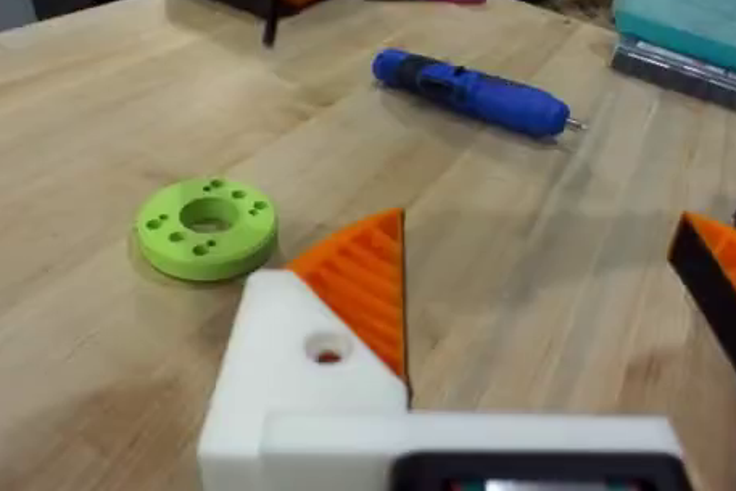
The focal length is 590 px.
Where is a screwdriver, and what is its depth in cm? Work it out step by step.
Pixel: (500, 102)
Endpoints: (375, 63), (587, 128)
Apparent span = √((587 − 375)² + (128 − 63)²) = 222 px
Physical span ≈ 23.3 cm
Depth = focal length × physical span / apparent span = 590 × 23.3 / 222 = 61.9 cm
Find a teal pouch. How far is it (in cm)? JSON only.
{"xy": [693, 8], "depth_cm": 75.8}
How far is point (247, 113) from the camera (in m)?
0.54
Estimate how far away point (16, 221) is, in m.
0.38
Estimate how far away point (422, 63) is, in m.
0.60
